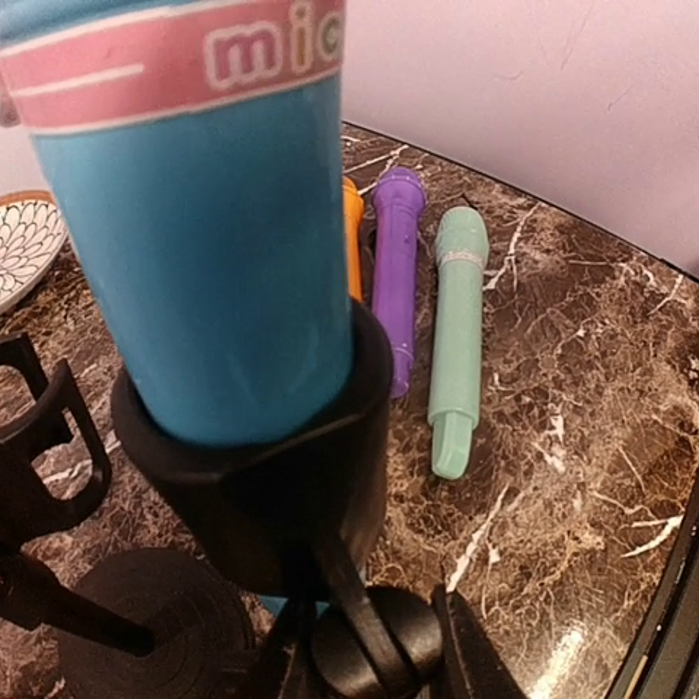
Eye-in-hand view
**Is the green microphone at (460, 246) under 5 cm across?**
Yep.

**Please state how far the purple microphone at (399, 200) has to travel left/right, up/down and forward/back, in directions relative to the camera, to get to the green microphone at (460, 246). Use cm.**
4 cm to the right, 5 cm down and 4 cm back.

